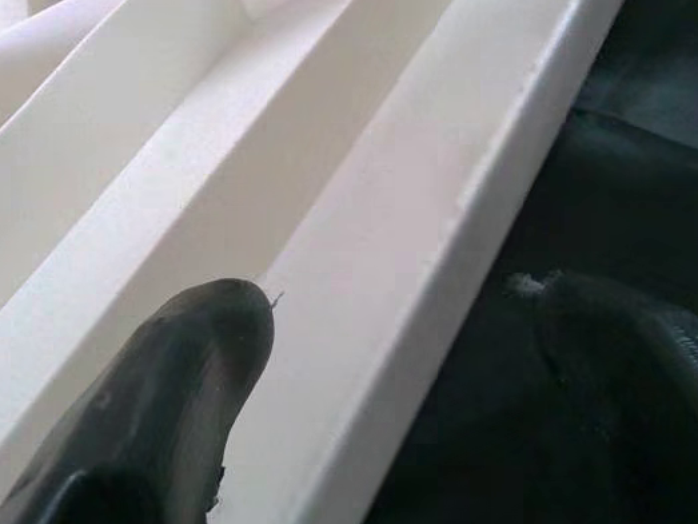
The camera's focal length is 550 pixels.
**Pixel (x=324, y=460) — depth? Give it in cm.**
Its depth is about 8.2 cm.

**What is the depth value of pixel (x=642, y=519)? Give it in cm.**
Looks like 6.7 cm.

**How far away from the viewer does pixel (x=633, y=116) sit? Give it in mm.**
Roughly 174 mm from the viewpoint.

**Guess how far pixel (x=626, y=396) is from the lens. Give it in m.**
Estimated at 0.072 m.

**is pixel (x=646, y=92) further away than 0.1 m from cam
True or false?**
True.

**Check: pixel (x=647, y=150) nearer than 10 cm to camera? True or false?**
False.

